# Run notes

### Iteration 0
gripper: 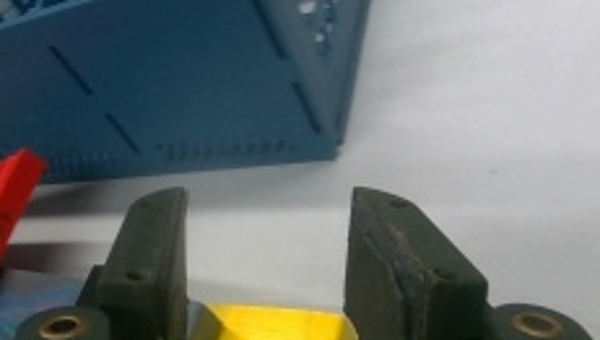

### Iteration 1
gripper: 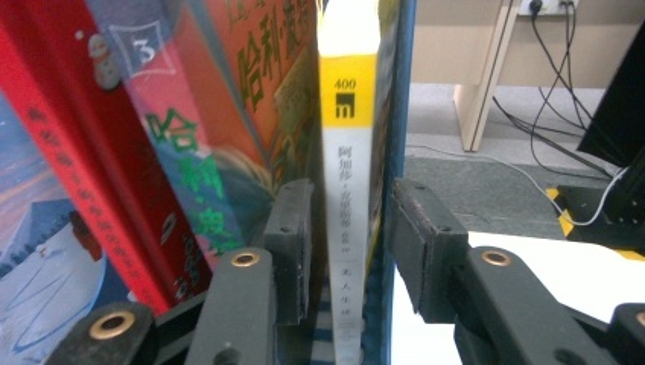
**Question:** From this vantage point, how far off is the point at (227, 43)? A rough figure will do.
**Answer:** Roughly 9 cm from the viewpoint.

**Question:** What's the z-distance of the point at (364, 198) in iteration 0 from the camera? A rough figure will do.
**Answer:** About 10 cm.

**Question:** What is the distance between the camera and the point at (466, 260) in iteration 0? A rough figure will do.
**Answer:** Roughly 8 cm.

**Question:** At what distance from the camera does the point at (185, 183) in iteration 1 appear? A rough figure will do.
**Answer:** Estimated at 9 cm.

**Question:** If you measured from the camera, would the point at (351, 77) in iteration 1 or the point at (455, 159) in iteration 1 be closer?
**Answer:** Going with the point at (351, 77) in iteration 1.

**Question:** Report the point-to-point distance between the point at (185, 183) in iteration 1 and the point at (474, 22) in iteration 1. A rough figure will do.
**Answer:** Just about 139 cm.

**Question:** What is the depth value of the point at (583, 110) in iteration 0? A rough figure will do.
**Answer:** 20 cm or so.

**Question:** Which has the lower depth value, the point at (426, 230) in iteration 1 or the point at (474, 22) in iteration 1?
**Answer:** Closer: the point at (426, 230) in iteration 1

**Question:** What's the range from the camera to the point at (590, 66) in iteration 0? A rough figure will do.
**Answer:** Maybe 21 cm.

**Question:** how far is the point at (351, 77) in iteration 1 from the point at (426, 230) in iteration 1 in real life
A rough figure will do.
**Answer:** 4 cm or so.

